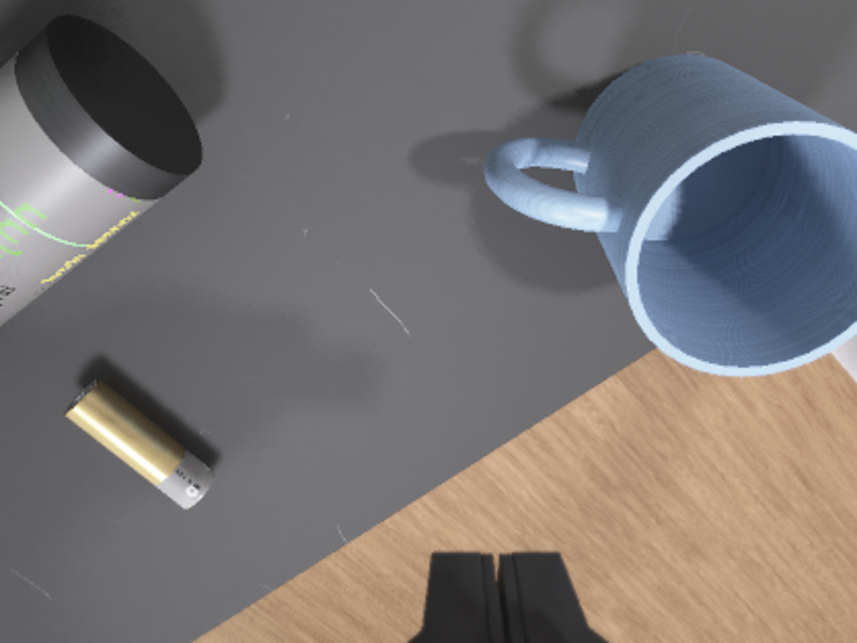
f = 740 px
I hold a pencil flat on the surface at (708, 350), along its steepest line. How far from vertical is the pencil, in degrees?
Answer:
0
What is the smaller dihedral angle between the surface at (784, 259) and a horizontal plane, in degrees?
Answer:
90
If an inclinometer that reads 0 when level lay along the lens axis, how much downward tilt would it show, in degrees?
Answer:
61
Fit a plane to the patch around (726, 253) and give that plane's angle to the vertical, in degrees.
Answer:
0
